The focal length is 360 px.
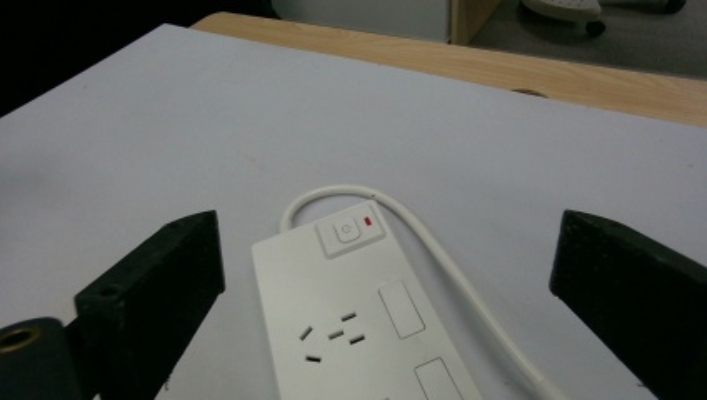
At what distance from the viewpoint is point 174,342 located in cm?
7.2

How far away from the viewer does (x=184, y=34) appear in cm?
53.6

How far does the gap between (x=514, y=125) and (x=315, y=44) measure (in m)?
0.302

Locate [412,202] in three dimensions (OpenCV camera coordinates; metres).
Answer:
(0.043, 0.002, 0.260)

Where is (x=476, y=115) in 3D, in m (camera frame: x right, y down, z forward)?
(0.106, -0.072, 0.311)

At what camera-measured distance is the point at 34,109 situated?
458mm

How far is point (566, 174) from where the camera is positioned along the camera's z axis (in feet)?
0.838

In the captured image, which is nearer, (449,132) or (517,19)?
(449,132)

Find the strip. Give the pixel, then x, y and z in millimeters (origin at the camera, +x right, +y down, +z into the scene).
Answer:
(367,325), at (7, 64, 182)

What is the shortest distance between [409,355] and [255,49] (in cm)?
42.7

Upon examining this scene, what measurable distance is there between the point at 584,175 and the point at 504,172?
0.052m

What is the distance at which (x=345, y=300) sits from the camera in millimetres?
193

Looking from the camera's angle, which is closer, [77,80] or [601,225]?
[601,225]

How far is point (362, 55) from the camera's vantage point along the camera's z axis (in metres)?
0.446

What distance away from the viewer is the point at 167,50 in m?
0.508

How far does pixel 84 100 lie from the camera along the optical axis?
17.72 inches

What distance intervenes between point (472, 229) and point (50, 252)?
0.323 metres

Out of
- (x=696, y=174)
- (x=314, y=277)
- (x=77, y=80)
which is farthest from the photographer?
(x=77, y=80)

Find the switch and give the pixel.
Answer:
[345,230]
